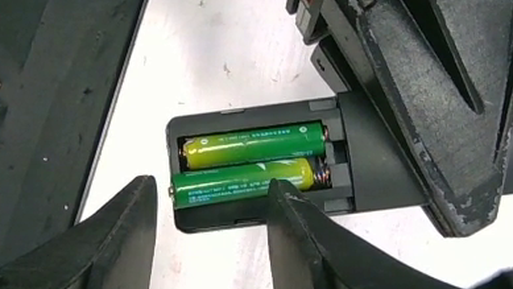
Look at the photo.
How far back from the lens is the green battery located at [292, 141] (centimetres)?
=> 16.0 cm
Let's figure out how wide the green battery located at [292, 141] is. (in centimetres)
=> 1.0 cm
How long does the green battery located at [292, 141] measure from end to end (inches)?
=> 1.8 in
